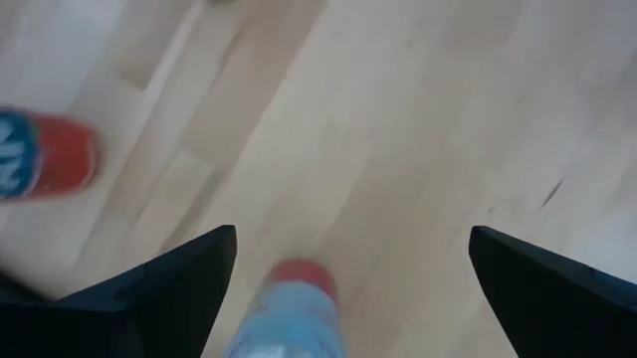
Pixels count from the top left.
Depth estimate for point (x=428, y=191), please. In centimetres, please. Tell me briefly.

Approximately 26.2 cm.

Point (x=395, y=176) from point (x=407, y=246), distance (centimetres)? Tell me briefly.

It comes to 5.8 cm.

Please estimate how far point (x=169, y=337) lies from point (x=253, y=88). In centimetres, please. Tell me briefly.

Roughly 21.8 cm in a straight line.

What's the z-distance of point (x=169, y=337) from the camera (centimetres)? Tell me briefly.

Approximately 7.0 cm.

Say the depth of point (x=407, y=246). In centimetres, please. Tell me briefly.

The depth is 26.4 cm.

